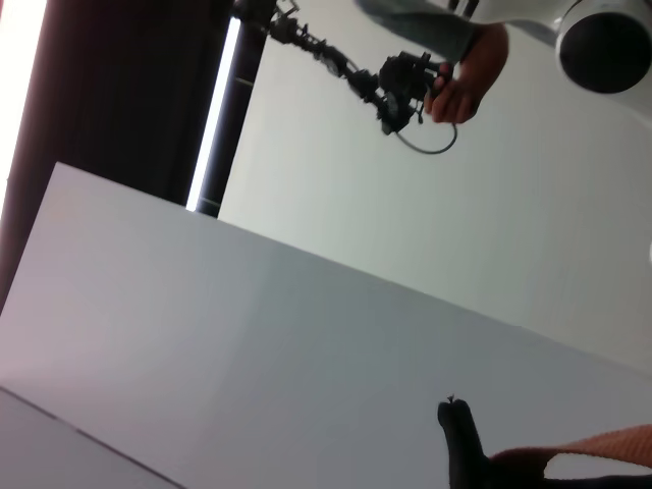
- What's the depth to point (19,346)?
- 101.4 cm
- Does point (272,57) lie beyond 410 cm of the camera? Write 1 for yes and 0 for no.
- 0
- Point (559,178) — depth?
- 149.8 cm
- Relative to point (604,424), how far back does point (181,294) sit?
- 21.3 cm
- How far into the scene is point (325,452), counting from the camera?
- 81.4 cm
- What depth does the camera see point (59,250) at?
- 102.4 cm
